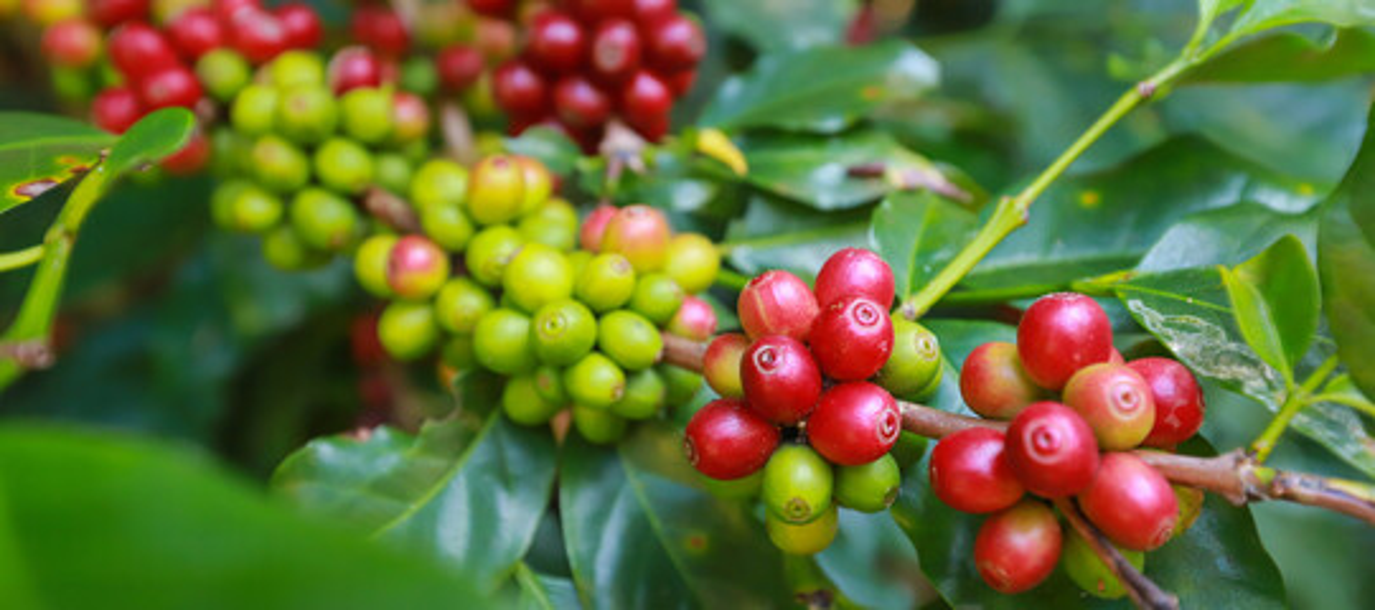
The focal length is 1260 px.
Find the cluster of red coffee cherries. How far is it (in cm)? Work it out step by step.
Position in the image: (1063, 440)
Opposite edges: (989, 585), (1111, 331)
Size in pixels = sqrt((1111 - 989)^2 + (585 - 331)^2) = 282 px
Actual size: about 4.1 cm
Depth = focal length * actual size / size in pixels = 1260 * 4.1 / 282 = 18.3 cm
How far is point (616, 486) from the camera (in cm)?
25.0
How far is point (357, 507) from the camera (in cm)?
23.4
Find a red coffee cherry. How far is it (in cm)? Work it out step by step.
Position in the image: (1132, 501)
Opposite edges: (1099, 466), (1165, 540)
Size in pixels = sqrt((1165 - 1099)^2 + (540 - 466)^2) = 99 px
Actual size: about 1.4 cm
Depth = focal length * actual size / size in pixels = 1260 * 1.4 / 99 = 17.8 cm
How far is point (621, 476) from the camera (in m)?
0.251
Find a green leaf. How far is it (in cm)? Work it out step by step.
Position in the image: (433, 489)
Opposite edges: (275, 476), (547, 501)
Size in pixels = sqrt((547 - 275)^2 + (501 - 476)^2) = 273 px
Actual size: about 5.3 cm
Depth = focal length * actual size / size in pixels = 1260 * 5.3 / 273 = 24.5 cm
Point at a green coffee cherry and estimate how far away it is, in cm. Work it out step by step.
Position in the image: (911, 359)
Opposite edges: (903, 397), (916, 324)
Size in pixels = sqrt((916 - 903)^2 + (397 - 324)^2) = 74 px
Actual size: about 1.2 cm
Depth = focal length * actual size / size in pixels = 1260 * 1.2 / 74 = 20.4 cm
